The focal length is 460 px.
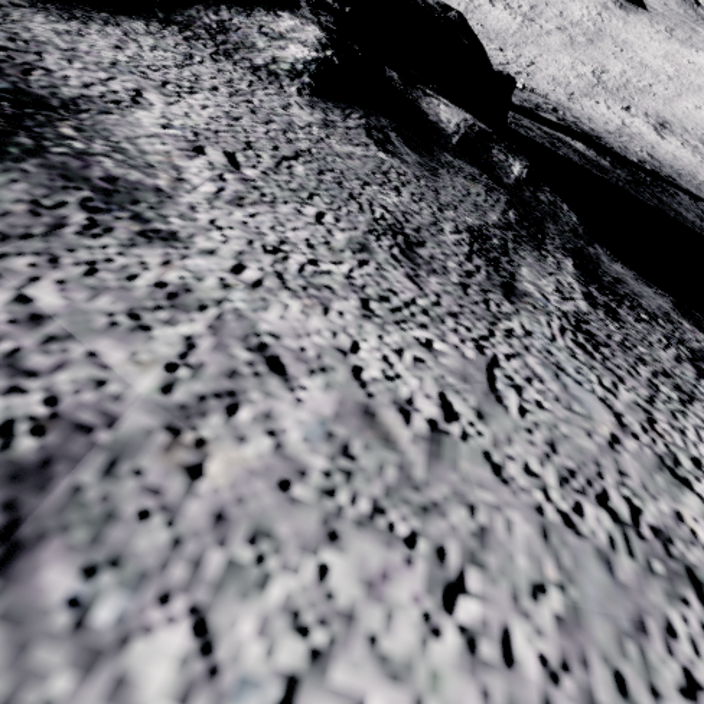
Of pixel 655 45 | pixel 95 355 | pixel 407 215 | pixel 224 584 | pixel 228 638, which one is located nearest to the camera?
pixel 228 638

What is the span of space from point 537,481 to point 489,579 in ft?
0.77

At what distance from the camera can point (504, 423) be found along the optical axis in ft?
3.04

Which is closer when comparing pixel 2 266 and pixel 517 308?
pixel 2 266

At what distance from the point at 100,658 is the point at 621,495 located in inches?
33.5

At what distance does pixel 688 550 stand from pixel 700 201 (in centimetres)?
2366

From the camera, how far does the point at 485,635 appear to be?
60 cm

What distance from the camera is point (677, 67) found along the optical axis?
4504 centimetres

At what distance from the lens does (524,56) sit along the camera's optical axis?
132 feet

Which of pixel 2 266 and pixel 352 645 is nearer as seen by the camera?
pixel 352 645

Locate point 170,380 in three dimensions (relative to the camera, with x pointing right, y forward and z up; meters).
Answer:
(-0.29, 0.75, -0.04)

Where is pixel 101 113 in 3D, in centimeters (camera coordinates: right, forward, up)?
(-75, 138, 72)

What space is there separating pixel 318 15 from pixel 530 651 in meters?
3.80

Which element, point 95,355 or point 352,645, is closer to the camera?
point 352,645

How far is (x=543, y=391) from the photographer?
106cm

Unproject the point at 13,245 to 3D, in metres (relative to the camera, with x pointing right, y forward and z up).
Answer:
(-0.62, 0.86, 0.20)

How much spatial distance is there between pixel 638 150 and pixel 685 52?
1620 inches

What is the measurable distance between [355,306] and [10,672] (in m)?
0.80

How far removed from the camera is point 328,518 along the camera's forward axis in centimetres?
66

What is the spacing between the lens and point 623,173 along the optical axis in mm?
15212

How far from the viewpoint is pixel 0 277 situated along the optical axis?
0.80 meters

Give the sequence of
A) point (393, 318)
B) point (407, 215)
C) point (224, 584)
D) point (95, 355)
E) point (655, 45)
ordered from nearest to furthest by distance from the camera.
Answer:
point (224, 584) → point (95, 355) → point (393, 318) → point (407, 215) → point (655, 45)

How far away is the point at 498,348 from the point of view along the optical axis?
114cm
